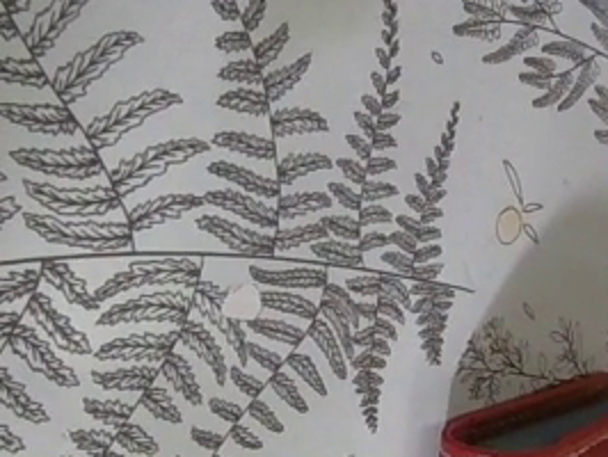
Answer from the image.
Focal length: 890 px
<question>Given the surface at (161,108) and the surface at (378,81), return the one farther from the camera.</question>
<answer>surface at (378,81)</answer>
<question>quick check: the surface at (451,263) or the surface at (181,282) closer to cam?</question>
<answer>surface at (181,282)</answer>
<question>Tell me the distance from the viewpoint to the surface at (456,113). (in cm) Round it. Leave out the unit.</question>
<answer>16</answer>
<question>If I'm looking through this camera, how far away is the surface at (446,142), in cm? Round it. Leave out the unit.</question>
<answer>16</answer>
